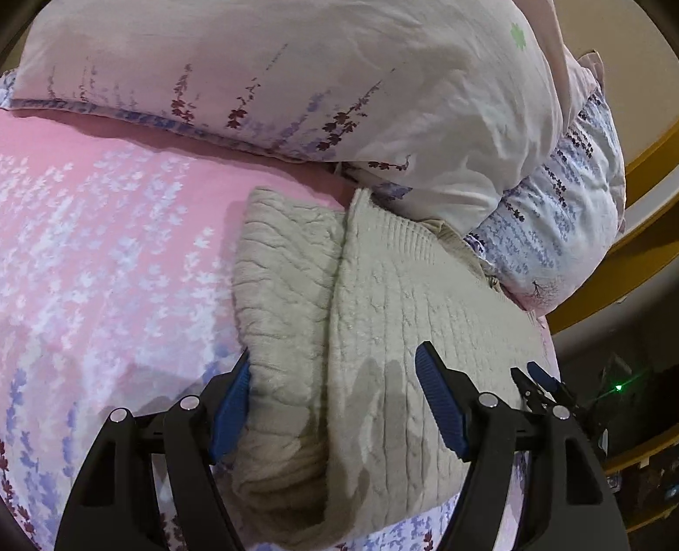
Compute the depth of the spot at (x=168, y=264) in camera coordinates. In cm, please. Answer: 11.6
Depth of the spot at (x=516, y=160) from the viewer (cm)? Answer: 19.9
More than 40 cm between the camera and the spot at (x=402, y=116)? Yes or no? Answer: No.
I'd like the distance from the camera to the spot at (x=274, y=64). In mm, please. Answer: 109
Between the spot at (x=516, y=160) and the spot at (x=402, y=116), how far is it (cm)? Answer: 13.6
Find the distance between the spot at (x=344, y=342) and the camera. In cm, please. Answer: 12.7
